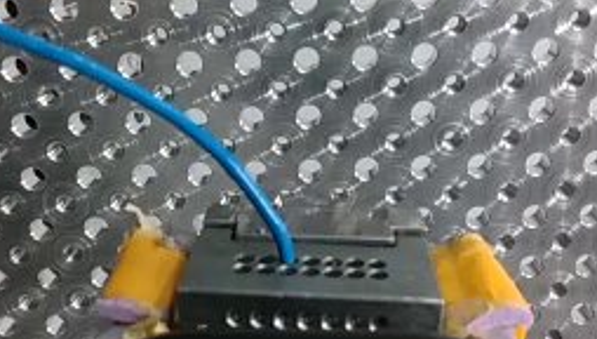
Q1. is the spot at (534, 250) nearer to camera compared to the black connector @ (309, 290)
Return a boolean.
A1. false

